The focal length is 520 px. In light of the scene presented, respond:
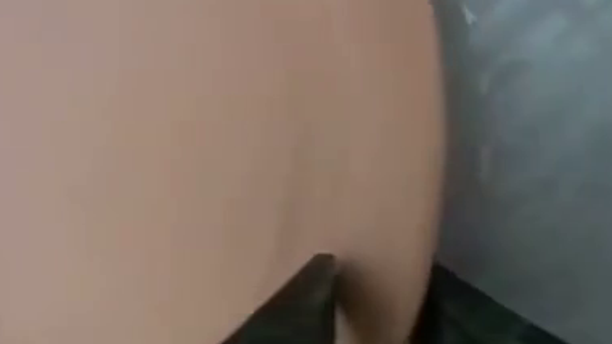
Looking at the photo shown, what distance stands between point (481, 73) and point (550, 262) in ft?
0.137

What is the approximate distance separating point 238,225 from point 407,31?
0.202 ft

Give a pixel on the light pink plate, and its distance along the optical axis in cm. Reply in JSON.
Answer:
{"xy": [100, 131], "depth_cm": 14.5}

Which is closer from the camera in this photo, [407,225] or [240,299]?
[407,225]

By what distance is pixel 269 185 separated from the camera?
12.4 centimetres

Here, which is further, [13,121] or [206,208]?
[13,121]

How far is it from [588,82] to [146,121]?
105mm

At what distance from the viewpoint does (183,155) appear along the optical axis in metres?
0.134

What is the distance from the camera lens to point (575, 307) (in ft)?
0.338

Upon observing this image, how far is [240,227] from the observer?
0.128 m

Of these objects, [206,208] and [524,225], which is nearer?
[524,225]

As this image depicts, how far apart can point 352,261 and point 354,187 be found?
0.015 metres

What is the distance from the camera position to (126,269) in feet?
0.470

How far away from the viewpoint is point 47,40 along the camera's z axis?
0.491ft

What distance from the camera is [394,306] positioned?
0.099m

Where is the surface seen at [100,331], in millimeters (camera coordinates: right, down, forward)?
(-57, 44, 145)

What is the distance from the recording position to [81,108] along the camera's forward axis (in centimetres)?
14.7

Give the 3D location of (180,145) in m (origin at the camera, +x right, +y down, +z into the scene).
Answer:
(-0.032, -0.007, 0.135)
